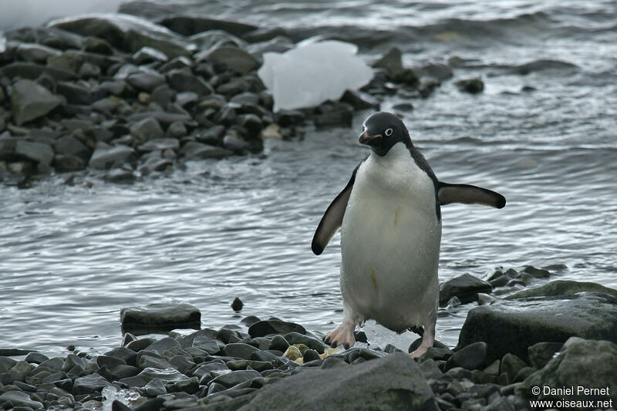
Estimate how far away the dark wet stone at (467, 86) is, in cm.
2232.8
